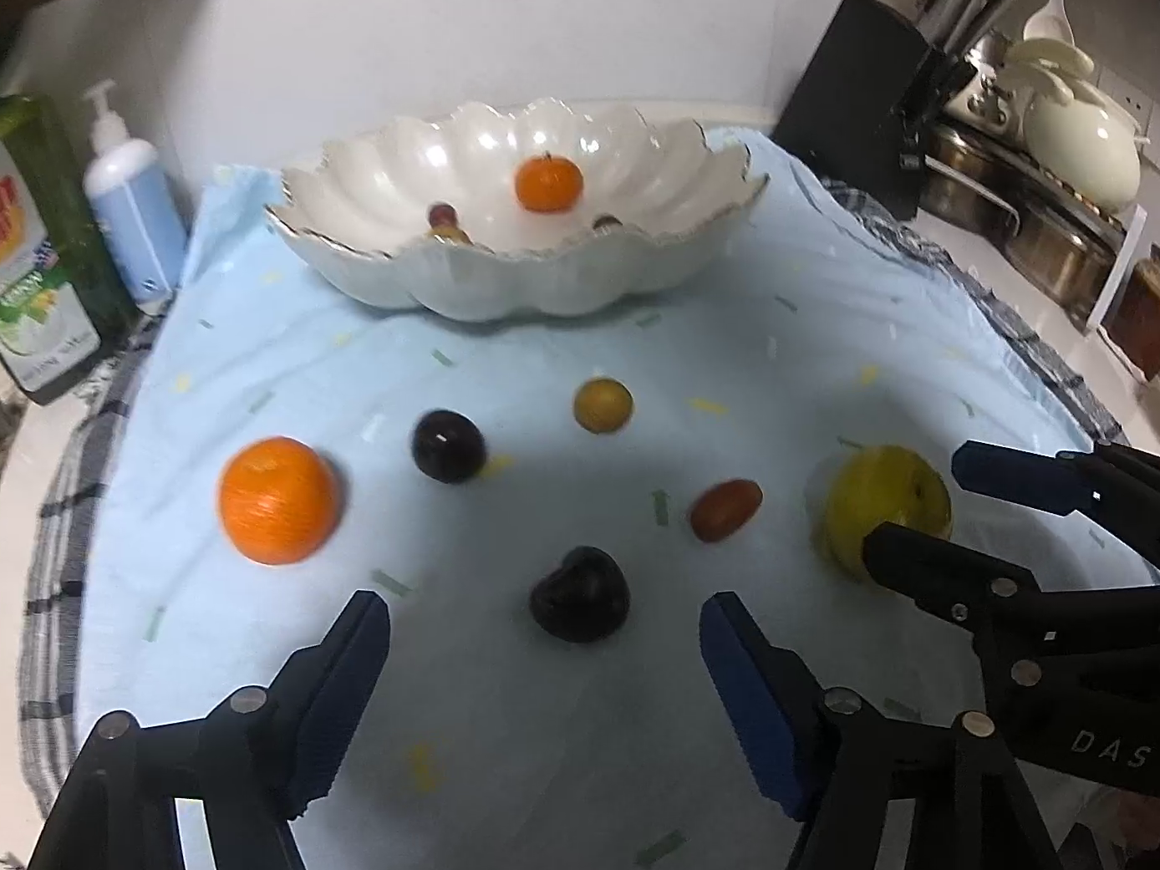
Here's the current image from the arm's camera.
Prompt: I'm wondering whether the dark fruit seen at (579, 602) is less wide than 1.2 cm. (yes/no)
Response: no

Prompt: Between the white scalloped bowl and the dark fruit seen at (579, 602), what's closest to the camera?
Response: the dark fruit

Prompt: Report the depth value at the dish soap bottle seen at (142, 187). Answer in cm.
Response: 22.5 cm

